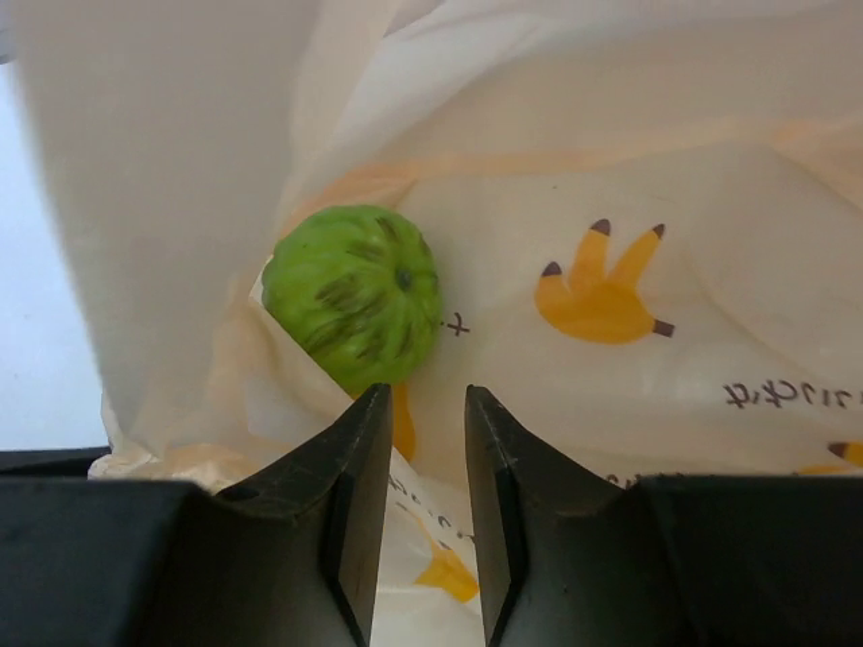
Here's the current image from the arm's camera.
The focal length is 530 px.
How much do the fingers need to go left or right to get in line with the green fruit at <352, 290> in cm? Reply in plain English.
Should be 2.6 centimeters to the left.
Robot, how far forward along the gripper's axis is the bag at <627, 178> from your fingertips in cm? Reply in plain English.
Estimated 9.9 centimeters.
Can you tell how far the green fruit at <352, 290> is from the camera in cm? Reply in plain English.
Estimated at 18.4 centimeters.
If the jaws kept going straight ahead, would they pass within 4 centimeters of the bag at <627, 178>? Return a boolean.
False
